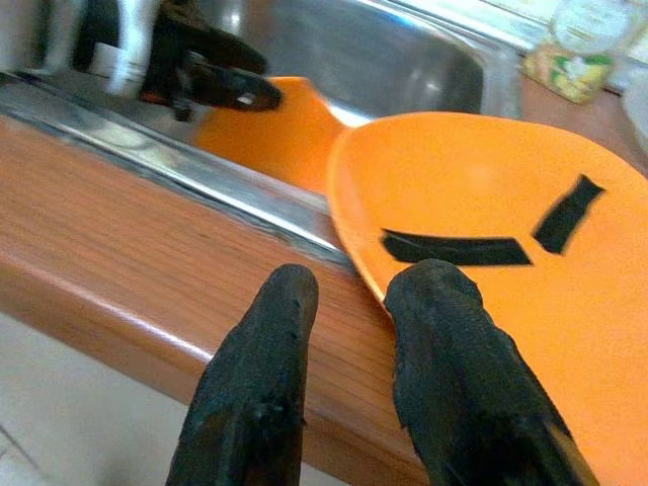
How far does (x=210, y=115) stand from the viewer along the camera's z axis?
0.909 feet

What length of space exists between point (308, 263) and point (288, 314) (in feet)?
0.311

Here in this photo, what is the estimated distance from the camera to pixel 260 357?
0.217 ft

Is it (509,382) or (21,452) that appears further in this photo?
(21,452)

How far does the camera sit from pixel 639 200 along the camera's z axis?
10.03 inches

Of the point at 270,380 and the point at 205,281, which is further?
the point at 205,281

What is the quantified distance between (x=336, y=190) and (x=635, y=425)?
0.138 m

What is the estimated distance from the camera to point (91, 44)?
21.9 cm

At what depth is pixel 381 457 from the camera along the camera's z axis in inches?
5.10

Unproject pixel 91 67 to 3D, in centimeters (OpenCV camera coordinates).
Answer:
(-12.9, -9.6, 22.5)

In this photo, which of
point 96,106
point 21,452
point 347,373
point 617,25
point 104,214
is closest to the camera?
point 347,373

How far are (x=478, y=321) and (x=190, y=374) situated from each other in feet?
0.339

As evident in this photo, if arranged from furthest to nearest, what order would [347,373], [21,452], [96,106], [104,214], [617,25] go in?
[21,452] → [617,25] → [96,106] → [104,214] → [347,373]

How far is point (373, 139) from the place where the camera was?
0.210 m

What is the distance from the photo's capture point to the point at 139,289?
147 mm

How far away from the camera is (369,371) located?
0.145 metres

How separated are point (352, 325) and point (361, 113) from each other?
44.0 centimetres

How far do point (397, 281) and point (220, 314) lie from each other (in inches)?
2.95

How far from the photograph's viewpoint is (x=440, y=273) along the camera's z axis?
0.091 meters

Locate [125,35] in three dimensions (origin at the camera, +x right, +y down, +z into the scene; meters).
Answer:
(-0.107, -0.110, 0.218)

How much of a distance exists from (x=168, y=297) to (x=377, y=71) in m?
0.452

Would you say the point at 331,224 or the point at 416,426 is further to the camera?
the point at 331,224

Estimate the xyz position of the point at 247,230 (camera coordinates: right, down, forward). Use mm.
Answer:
(-33, -4, 178)
